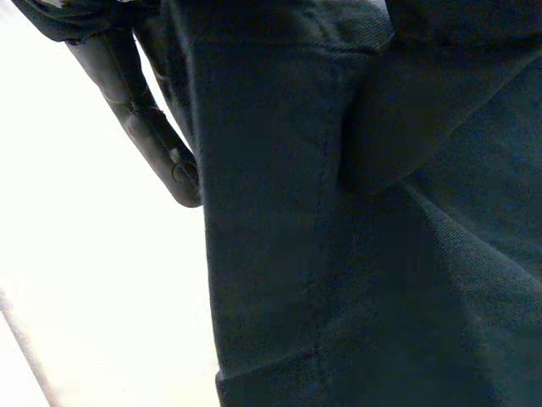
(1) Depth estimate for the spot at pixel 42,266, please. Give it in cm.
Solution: It's 71.0 centimetres away.
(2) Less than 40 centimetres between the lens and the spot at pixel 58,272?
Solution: nope
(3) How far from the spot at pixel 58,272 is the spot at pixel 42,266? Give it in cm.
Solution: Close to 3.5 centimetres.
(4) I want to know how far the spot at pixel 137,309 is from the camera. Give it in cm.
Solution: The spot at pixel 137,309 sits about 71.1 centimetres away.
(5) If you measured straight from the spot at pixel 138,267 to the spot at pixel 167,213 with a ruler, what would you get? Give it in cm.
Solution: Just about 13.7 centimetres.
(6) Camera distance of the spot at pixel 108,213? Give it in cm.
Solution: I'd say 75.8 centimetres.
